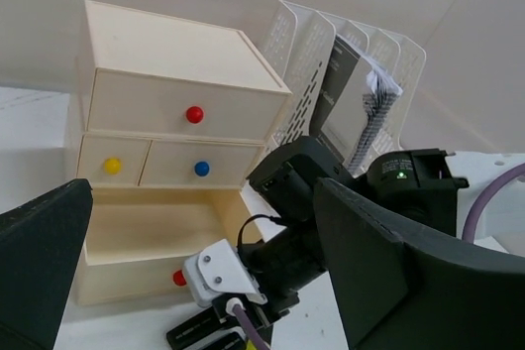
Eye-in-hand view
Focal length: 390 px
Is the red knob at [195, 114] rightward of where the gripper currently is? No
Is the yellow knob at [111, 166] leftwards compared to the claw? Yes
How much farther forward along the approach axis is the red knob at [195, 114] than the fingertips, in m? Roughly 0.211 m.
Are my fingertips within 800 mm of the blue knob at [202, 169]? Yes
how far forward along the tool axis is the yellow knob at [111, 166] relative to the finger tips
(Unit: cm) 17.5 cm ahead.
